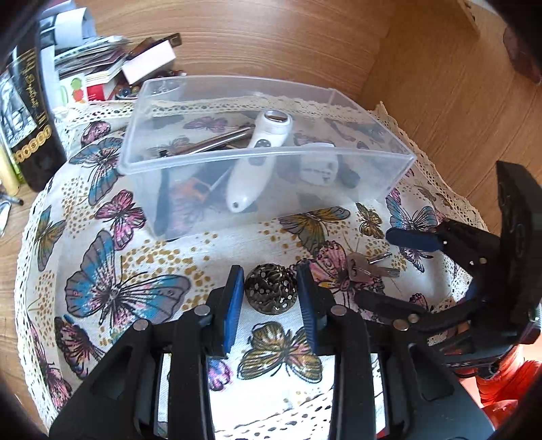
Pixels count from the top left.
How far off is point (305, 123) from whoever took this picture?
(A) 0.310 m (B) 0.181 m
(A)
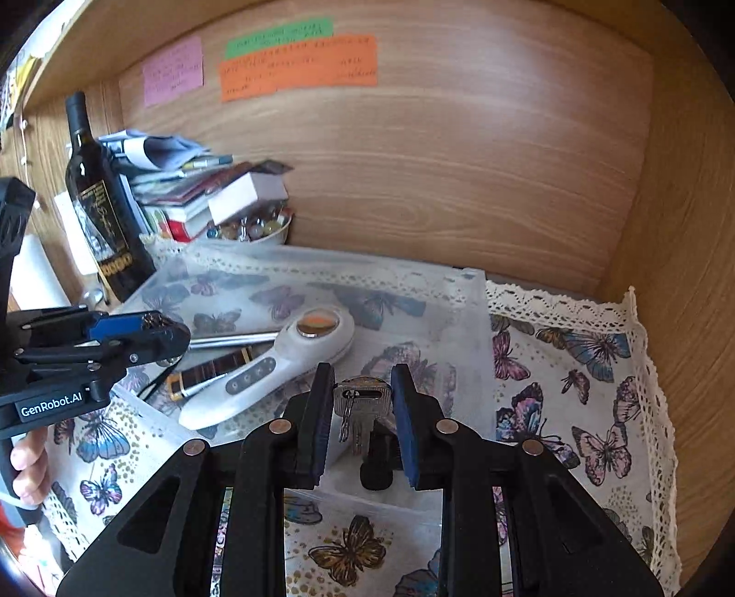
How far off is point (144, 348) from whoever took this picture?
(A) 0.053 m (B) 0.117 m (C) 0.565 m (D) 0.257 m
(B)
